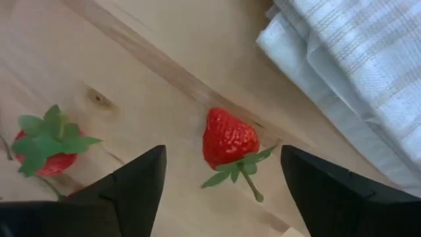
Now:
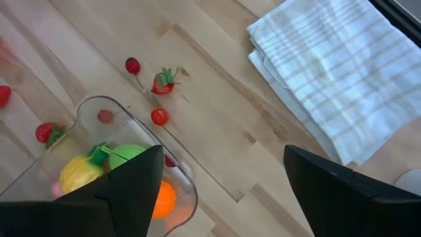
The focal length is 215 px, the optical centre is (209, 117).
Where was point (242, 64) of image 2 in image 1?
[241, 62]
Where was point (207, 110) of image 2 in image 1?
[173, 180]
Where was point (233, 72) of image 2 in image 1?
[220, 84]
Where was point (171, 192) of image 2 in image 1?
out of view
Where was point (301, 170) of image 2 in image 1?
on the gripper
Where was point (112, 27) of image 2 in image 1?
out of view
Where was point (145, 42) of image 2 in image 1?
out of view
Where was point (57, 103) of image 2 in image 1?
out of view
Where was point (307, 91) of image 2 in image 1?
out of view
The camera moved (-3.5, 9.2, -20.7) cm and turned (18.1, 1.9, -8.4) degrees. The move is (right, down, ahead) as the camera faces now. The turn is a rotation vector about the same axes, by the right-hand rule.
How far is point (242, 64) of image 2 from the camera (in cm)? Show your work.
Same point in image 1: (241, 62)
Lens distortion: small
With the camera's turn undone = (241, 62) rotated by (-18.1, -1.9, 8.4) degrees = (236, 136)
Shift in y = 136 - 64 = 72 px
Pixels from centre = 136 - 117 = 19 px
Depth = (focal length * move down - pixels from centre * move ahead) / shift = (215 * 9.2 - 19 * (-20.7)) / 72 = (1978 - (-393.3)) / 72 = 2371.3 / 72 = 32.9 cm
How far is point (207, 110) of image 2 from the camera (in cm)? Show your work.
Same point in image 1: (173, 180)
Lens distortion: small
With the camera's turn undone = (173, 180) rotated by (-18.1, -1.9, 8.4) degrees = (143, 257)
Shift in y = 257 - 110 = 147 px
Pixels from centre = 257 - 117 = 140 px
Depth = (focal length * move down - pixels from centre * move ahead) / shift = (215 * 9.2 - 140 * (-20.7)) / 147 = (1978 - (-2898)) / 147 = 4876 / 147 = 33.2 cm
